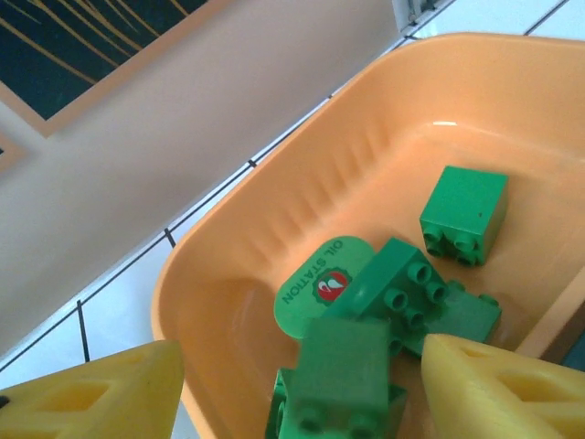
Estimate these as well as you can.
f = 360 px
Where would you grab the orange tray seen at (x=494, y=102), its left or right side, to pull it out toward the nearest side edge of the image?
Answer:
Right.
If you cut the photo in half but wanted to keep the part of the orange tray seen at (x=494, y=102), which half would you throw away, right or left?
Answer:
Left.
